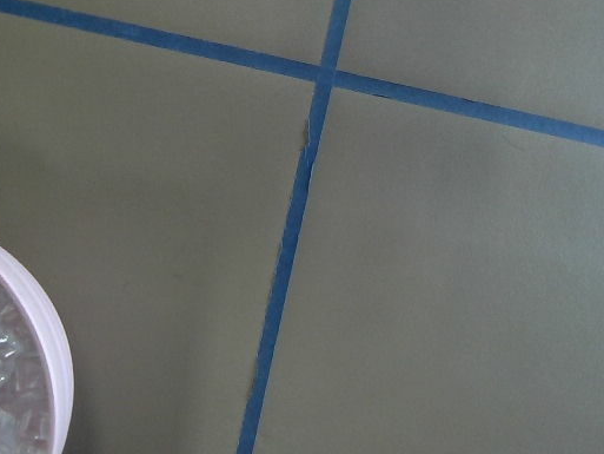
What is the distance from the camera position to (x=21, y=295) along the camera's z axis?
24.3cm

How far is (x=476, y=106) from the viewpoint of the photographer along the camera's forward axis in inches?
13.41

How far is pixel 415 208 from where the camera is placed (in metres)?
0.340

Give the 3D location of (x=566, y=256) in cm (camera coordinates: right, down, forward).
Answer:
(16.8, 1.9, 34.3)

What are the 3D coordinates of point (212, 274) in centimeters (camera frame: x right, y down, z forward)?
(-5.6, 2.9, 33.7)

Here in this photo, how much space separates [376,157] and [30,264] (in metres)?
0.223

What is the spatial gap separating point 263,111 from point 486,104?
0.139 meters

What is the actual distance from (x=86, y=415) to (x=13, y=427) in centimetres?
6.2

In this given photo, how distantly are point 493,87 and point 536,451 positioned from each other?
23.2cm

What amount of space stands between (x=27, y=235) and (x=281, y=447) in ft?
0.673

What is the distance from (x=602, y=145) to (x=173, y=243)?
0.275 meters

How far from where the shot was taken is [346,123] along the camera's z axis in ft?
1.110

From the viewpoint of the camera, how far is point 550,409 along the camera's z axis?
1.130 ft

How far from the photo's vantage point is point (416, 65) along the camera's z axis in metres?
0.339

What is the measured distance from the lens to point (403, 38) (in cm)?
33.9

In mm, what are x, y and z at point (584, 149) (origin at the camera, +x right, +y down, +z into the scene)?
(177, -49, 343)

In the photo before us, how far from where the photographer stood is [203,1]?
0.335m

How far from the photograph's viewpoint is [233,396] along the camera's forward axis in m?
0.338
